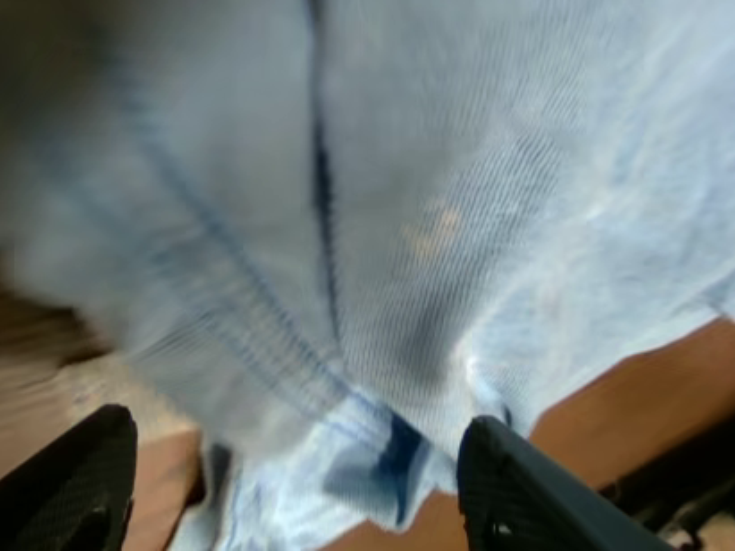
distance gripper fingertips→the fabric seen at [338, 174] in cm? 4.5
